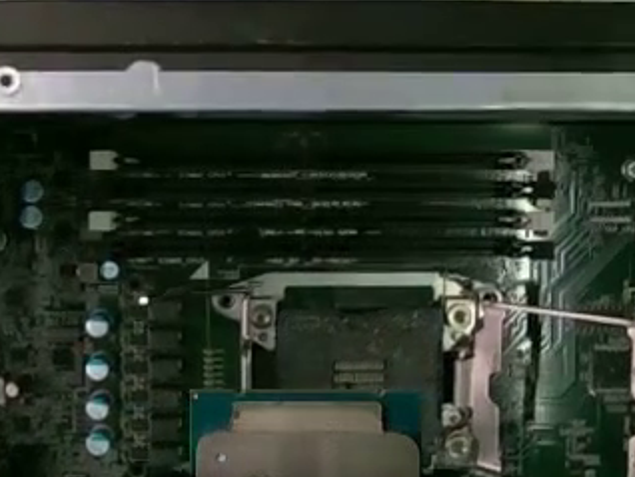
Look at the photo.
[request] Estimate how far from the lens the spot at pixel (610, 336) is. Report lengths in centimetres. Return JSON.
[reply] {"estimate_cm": 29.7}
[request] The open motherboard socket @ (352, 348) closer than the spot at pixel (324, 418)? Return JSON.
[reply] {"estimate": false}
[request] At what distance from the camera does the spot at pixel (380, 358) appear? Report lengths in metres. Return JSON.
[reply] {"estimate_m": 0.286}
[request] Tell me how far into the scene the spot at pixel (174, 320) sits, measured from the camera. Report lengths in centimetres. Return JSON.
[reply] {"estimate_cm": 27.9}
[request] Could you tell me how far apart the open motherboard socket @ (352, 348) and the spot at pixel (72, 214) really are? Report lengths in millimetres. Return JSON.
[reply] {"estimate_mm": 110}
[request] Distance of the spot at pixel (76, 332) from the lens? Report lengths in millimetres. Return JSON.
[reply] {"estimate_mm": 278}
